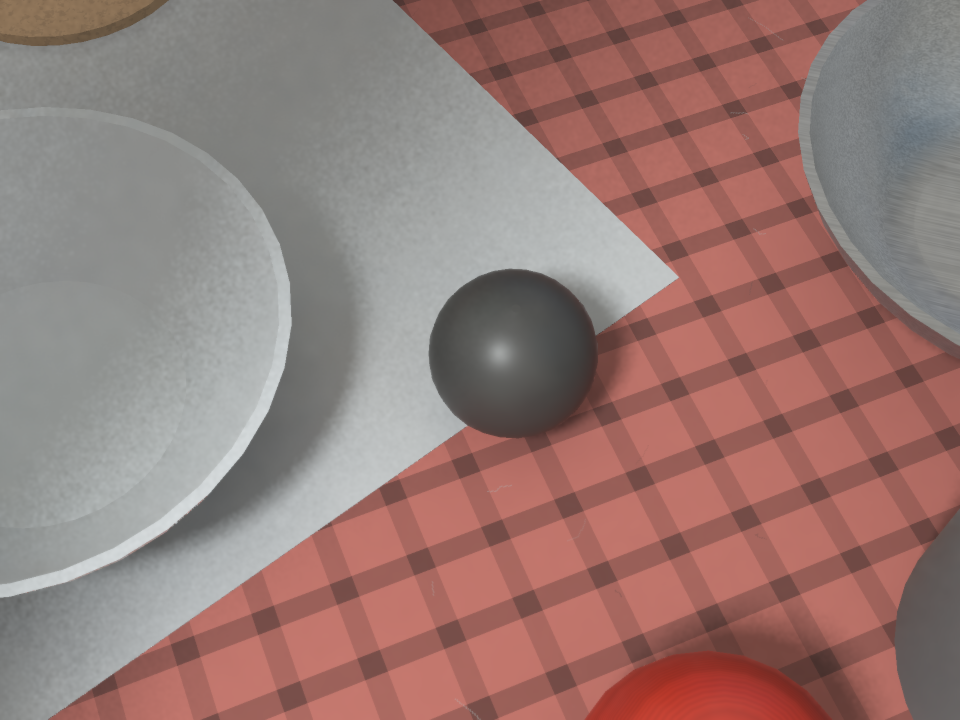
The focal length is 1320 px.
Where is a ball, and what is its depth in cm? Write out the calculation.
Position in the image: (513, 353)
Edges: (429, 353), (597, 353)
Apparent span = 597 - 429 = 168 px
Physical span ~ 4.1 cm
Depth = focal length * physical span / apparent span = 1320 * 4.1 / 168 = 32.2 cm
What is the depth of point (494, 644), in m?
0.319
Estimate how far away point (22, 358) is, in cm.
35.2
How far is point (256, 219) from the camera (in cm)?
33.1
